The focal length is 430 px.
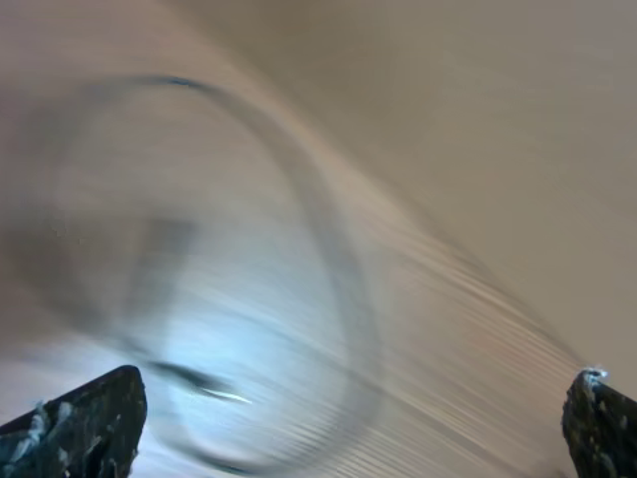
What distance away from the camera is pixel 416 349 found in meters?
0.440

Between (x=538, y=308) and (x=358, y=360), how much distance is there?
233 mm

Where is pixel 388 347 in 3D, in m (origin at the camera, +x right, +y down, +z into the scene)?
(0.070, 0.107, 0.423)

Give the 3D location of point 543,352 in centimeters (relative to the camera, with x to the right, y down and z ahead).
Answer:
(30.2, 15.3, 55.1)

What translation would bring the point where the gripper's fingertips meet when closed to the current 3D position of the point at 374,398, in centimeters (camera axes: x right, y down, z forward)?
(4.6, 11.9, 31.3)

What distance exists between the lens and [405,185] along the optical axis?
39.9 centimetres

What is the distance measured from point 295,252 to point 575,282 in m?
0.292

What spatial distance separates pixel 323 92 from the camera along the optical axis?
35.9 centimetres

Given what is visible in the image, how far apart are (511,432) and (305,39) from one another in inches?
19.26

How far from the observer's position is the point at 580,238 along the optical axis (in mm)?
382

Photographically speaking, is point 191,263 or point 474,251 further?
point 474,251

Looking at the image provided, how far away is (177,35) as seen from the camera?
346 millimetres

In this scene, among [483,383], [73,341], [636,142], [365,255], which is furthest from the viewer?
[483,383]

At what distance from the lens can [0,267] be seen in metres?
0.276

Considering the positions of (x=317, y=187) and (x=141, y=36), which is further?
(x=317, y=187)

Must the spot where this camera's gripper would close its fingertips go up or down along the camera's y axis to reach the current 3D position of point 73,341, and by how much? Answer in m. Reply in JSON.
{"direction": "down", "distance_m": 0.032}

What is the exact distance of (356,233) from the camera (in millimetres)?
418

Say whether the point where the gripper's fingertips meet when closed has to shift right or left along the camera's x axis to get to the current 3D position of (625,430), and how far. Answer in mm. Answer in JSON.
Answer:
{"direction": "right", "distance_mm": 45}

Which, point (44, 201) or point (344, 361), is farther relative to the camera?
point (344, 361)

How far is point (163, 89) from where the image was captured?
0.344m

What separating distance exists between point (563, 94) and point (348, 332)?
10.57 inches

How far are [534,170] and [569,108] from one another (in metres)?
0.056

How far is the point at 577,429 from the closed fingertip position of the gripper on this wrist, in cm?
4.8

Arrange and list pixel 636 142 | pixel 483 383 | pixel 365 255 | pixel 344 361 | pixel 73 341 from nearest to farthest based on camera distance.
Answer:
pixel 73 341 < pixel 636 142 < pixel 344 361 < pixel 365 255 < pixel 483 383

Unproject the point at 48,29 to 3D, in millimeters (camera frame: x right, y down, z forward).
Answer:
(-180, -140, 305)

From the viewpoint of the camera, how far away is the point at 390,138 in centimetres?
36.9

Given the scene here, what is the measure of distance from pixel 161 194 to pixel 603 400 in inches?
12.23
